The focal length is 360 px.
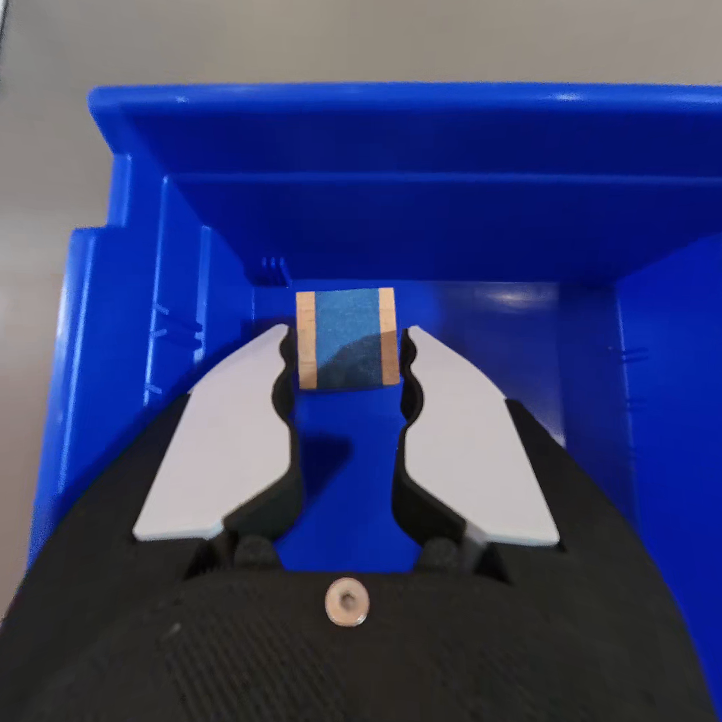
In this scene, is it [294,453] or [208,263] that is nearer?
[294,453]

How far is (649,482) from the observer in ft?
0.559

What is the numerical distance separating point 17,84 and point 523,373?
0.312 metres

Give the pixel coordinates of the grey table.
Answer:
(338, 34)

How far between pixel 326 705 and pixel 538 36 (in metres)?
0.295

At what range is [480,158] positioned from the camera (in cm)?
10.3

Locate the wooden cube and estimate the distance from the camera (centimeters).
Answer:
(346, 337), 14.0 centimeters

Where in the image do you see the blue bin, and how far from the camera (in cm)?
(432, 132), 9.4 cm

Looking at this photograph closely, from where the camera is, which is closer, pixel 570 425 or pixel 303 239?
pixel 303 239

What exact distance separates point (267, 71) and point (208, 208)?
132mm

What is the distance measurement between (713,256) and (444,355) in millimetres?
119

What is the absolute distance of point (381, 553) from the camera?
0.171 metres

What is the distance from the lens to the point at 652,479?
0.557 feet

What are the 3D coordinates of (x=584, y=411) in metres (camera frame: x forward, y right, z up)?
(0.181, 0.107, -0.023)

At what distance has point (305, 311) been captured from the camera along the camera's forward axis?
0.462 feet

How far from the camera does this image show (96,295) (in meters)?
0.081

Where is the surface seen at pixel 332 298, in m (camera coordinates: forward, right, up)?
(0.142, -0.012, 0.025)

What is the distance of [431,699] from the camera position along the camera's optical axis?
0.044m

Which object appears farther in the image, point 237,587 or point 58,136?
point 58,136

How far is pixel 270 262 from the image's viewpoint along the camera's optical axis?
16.0 cm
